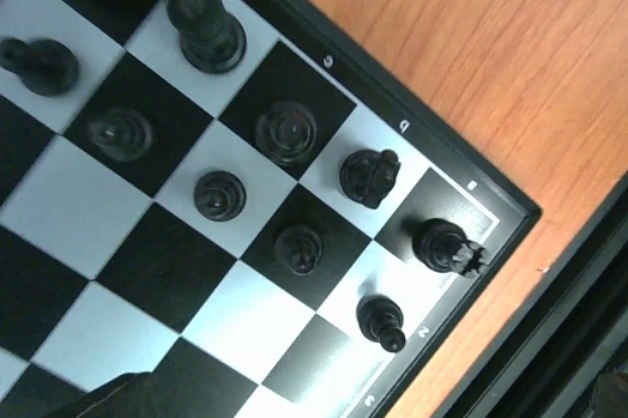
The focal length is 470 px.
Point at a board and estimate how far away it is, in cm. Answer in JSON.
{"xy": [116, 279], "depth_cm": 14.6}
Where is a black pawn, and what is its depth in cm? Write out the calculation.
Location: (380, 315)
Edges: (361, 330), (403, 320)
Size in the image = √((403 - 361)² + (330 - 320)²) = 43 px
Actual size ≈ 1.5 cm
Depth = focal length · actual size / size in the image = 470 · 1.5 / 43 = 16.4 cm
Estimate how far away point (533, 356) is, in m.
0.22
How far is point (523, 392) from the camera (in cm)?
22.1
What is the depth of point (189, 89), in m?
0.14
